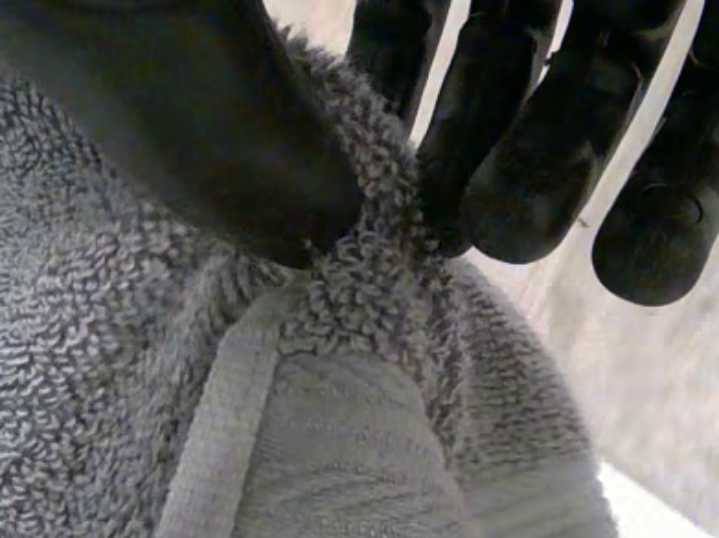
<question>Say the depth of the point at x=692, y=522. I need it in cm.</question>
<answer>approximately 56.6 cm</answer>
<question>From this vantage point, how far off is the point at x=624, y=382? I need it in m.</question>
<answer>approximately 0.601 m</answer>
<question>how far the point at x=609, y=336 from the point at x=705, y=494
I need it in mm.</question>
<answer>approximately 151 mm</answer>
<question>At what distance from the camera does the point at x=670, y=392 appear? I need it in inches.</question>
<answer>approximately 22.7 in</answer>
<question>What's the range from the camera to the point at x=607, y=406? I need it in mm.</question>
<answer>approximately 611 mm</answer>
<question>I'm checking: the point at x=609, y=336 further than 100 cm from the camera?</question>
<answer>no</answer>
